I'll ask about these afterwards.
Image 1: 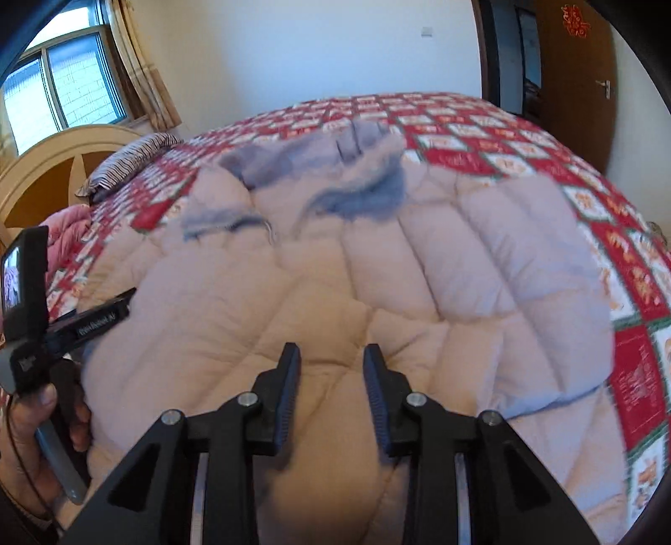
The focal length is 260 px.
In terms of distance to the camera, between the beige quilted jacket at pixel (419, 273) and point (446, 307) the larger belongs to the beige quilted jacket at pixel (419, 273).
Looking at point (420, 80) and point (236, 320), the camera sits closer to point (236, 320).
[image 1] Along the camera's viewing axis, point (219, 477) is 4.4 cm out.
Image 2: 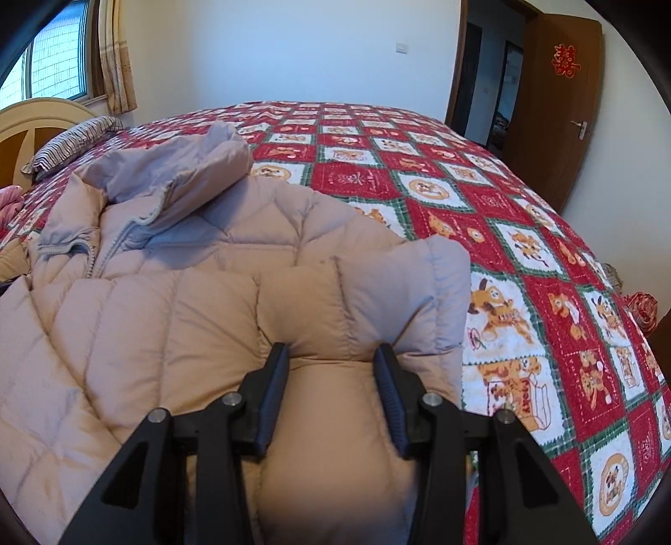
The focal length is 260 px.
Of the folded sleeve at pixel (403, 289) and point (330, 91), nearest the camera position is the folded sleeve at pixel (403, 289).
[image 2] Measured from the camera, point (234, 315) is 10.5 cm away.
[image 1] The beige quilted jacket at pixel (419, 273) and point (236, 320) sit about 11.0 cm from each other.
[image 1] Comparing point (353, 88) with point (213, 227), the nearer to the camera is point (213, 227).
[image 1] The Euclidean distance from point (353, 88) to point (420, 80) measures 49.7 cm.
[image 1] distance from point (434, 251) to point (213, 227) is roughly 20.3 cm
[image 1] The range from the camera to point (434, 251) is 15.0 cm.
